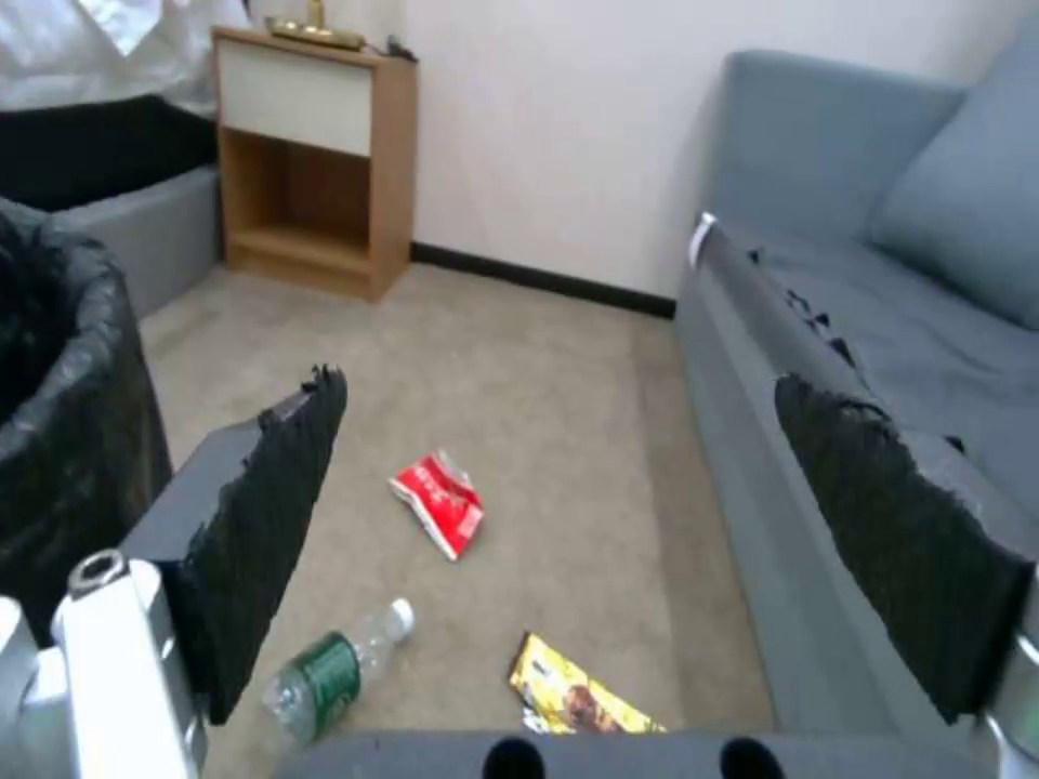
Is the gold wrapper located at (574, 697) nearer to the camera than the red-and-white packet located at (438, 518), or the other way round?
the gold wrapper
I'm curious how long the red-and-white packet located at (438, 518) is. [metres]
0.15 metres
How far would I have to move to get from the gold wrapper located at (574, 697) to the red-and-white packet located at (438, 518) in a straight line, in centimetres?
28 centimetres
